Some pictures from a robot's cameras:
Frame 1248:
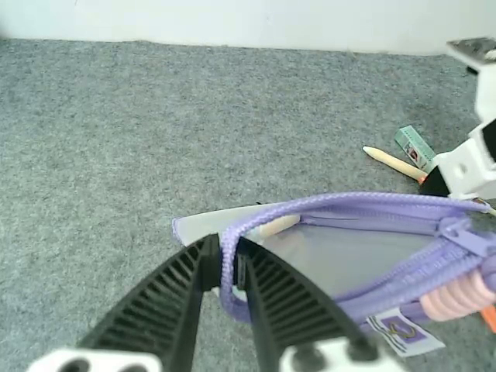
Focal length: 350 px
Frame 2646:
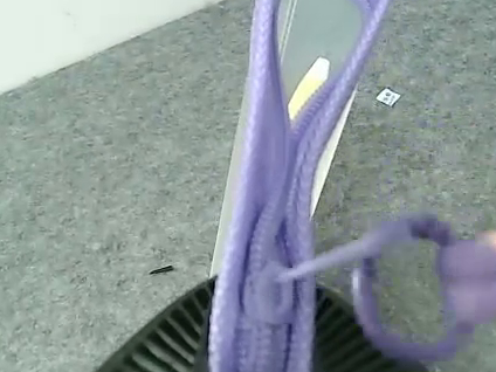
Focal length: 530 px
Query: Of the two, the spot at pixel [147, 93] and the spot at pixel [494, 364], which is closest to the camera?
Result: The spot at pixel [494, 364]
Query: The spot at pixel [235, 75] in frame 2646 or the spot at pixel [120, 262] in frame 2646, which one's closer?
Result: The spot at pixel [120, 262] in frame 2646
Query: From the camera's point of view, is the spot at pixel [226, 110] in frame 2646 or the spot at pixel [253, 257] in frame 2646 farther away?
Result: The spot at pixel [226, 110] in frame 2646
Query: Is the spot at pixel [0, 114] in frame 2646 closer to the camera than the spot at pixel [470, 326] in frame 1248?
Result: No
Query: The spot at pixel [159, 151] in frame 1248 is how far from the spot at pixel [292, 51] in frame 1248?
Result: 9.3 inches
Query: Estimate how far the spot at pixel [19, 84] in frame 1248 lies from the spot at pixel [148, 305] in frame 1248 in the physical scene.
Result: 17.0 inches
